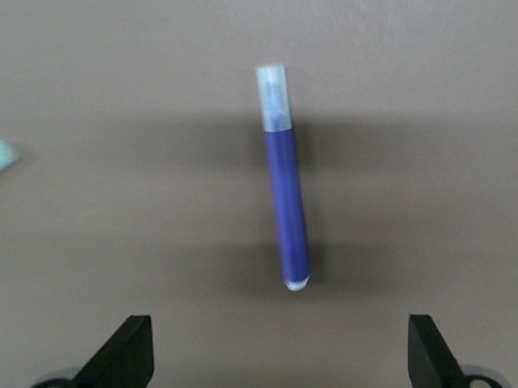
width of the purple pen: 1.6 centimetres.
